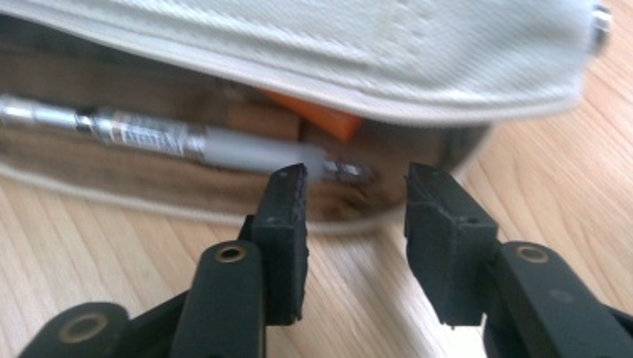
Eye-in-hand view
How far is the silver pen at (136, 130) to the point at (355, 328) (centimetres)? Around 9.5 centimeters.
Kindly provide the distance between the point at (276, 254) and the point at (361, 311). Report lengths in centimetres. Around 5.8 centimeters.
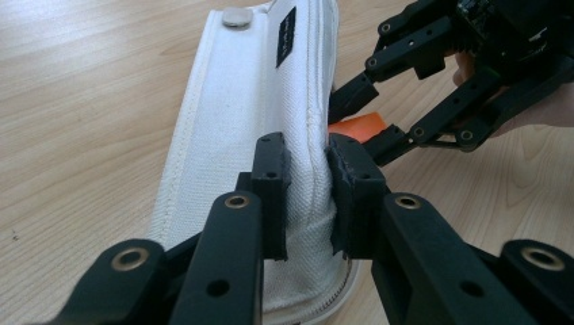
How far is the point at (485, 224) to the point at (497, 61) (centimetres)? Around 13.3 centimeters.
Kindly provide the distance between the point at (444, 92) and the point at (26, 194). Report lengths in centimetres. Around 35.2 centimeters.
